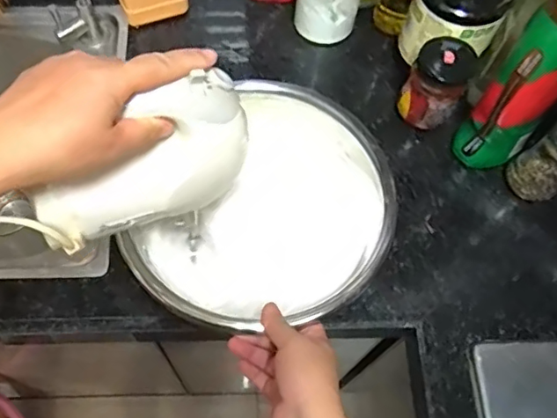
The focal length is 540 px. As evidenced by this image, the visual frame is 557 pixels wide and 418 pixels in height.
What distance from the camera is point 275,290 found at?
0.609 metres

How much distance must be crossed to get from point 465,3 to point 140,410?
111.7cm

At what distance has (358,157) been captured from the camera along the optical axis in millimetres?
604

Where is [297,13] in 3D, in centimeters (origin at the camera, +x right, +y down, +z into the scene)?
(2.3, -25.5, 73.8)

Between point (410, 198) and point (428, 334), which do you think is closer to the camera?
point (428, 334)

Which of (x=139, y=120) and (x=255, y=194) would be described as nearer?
(x=139, y=120)

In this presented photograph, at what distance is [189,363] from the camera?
1.182 m

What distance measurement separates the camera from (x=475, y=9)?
2.075ft

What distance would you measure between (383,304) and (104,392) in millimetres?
821

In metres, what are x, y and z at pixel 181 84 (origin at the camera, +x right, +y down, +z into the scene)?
(-0.066, -0.083, 0.367)

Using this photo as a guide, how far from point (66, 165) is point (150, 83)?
0.080 meters

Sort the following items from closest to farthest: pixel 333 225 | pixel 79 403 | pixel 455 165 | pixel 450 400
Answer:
pixel 450 400 < pixel 333 225 < pixel 455 165 < pixel 79 403

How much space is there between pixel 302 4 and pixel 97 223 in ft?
1.495

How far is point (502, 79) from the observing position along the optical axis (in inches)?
22.73

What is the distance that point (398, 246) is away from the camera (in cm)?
61.5

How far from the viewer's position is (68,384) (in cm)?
113.6

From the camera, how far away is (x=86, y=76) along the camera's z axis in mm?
318

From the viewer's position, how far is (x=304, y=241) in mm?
621

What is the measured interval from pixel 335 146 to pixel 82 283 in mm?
318

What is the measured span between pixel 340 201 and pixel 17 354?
836 mm

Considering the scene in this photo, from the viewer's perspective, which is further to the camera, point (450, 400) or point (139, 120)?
point (450, 400)

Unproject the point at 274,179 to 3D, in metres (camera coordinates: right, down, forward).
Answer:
(-0.006, -0.032, 0.619)

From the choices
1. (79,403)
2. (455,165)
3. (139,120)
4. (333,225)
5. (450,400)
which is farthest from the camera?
(79,403)
